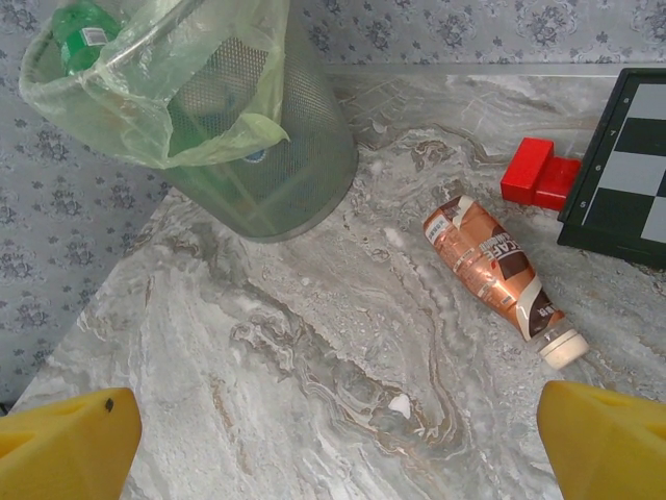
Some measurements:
Along the viewing direction, how far away is pixel 220,90 in mm? 323 millimeters from the camera.
How far does the camera sit from pixel 616,130 in mm? The depth is 361 millimeters.
Range to pixel 157,471 in mm? Somewhere near 437 millimeters.
